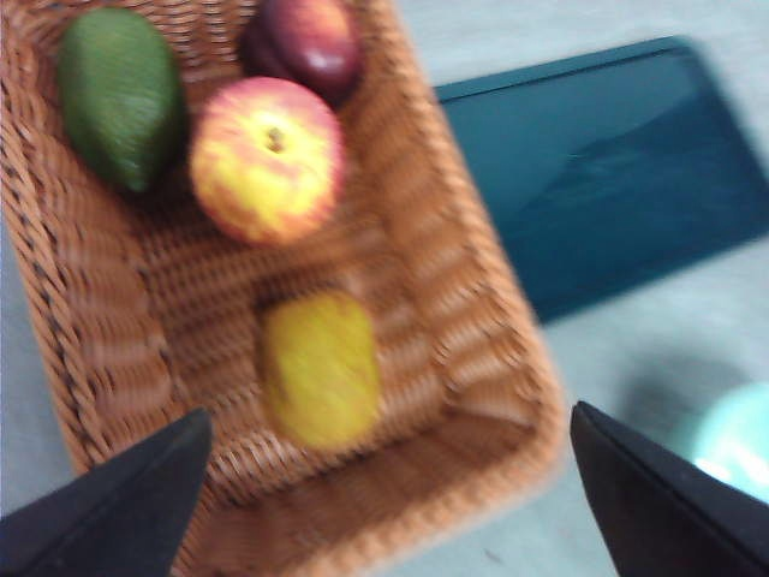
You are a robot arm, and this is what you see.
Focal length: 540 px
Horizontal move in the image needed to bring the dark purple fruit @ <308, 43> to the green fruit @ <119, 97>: left.
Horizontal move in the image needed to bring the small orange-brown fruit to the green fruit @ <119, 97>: left.
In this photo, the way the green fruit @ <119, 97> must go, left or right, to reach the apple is right.
